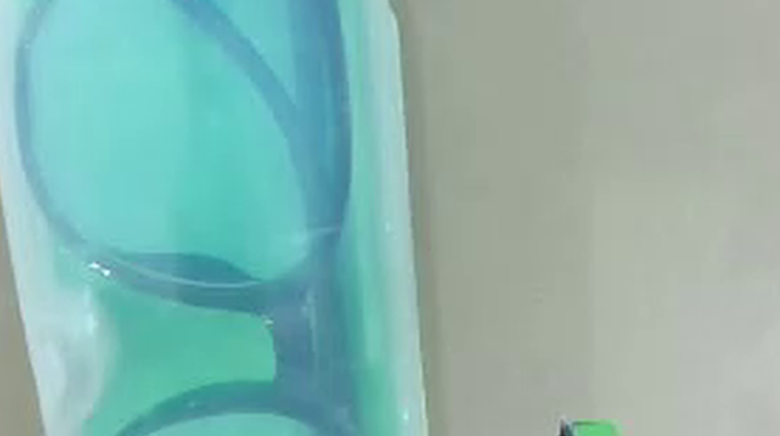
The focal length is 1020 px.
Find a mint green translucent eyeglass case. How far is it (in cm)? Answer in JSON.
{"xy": [190, 54], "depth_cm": 14.6}
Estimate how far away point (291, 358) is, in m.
0.155
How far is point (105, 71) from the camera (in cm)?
14.6
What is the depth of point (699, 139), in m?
0.184
